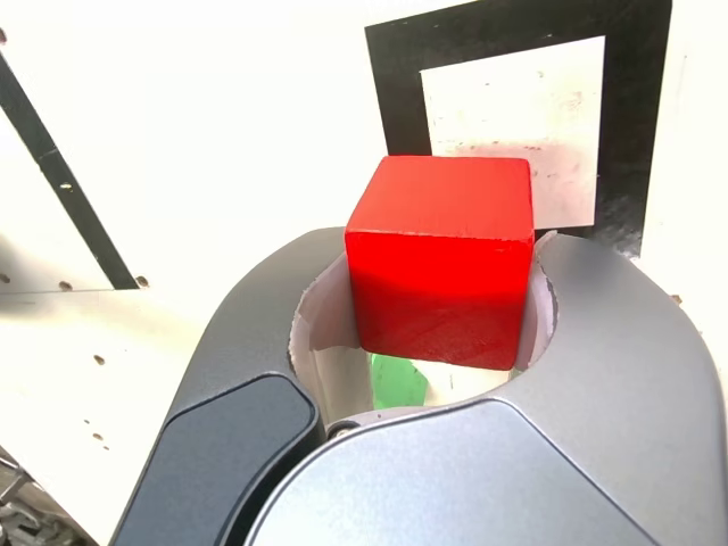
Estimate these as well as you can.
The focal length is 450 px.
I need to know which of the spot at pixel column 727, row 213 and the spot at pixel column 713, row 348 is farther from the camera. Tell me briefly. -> the spot at pixel column 713, row 348
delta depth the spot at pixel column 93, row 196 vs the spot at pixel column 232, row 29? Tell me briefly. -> Approximately 2.6 inches.
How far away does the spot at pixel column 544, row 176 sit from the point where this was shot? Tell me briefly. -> Close to 6.9 inches.
